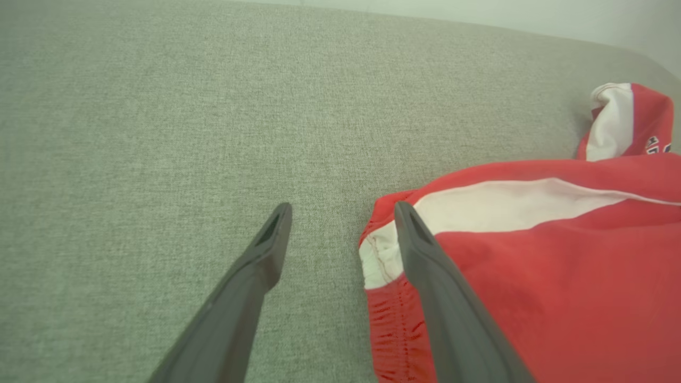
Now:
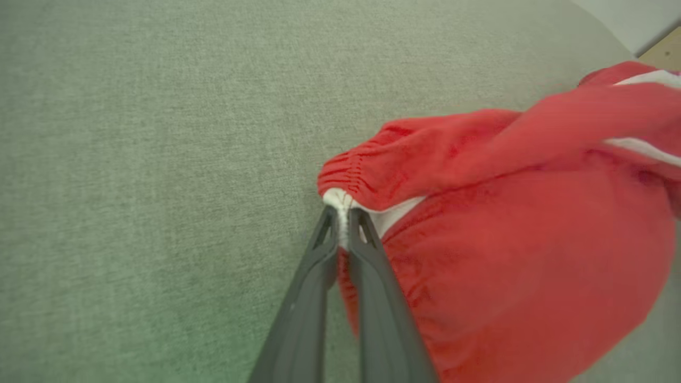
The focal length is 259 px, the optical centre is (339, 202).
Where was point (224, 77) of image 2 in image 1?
[294, 159]
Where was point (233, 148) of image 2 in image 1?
[296, 233]
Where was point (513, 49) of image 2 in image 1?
[581, 129]
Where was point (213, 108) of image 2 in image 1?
[282, 190]
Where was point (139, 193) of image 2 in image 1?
[212, 271]
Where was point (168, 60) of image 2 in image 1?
[247, 138]
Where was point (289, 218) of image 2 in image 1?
[337, 309]
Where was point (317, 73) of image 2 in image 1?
[378, 157]
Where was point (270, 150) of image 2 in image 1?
[327, 237]
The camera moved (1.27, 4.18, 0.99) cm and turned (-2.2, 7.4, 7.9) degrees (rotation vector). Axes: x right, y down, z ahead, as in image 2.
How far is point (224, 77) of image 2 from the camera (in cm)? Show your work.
Same point in image 1: (294, 159)
Lens distortion: small
Without the rotation = (294, 159) rotated by (2.2, -7.4, -7.9) degrees = (252, 156)
Disparity in y = 156 - 77 = 79 px
Pixels from centre = 156 - 202 = -46 px
Depth = (focal length * move down - pixels from centre * move ahead) / disparity = (259 * 4.18 - (-46) * 0.99) / 79 = (1082.62 - (-45.54)) / 79 = 1128.16 / 79 = 14.3 cm
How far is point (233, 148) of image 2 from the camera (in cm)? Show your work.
Same point in image 1: (296, 233)
Lens distortion: small
Without the rotation = (296, 233) rotated by (2.2, -7.4, -7.9) degrees = (265, 232)
Disparity in y = 232 - 148 = 84 px
Pixels from centre = 232 - 202 = 30 px
Depth = (focal length * move down - pixels from centre * move ahead) / disparity = (259 * 4.18 - 30 * 0.99) / 84 = (1082.62 - 29.7) / 84 = 1052.92 / 84 = 12.5 cm
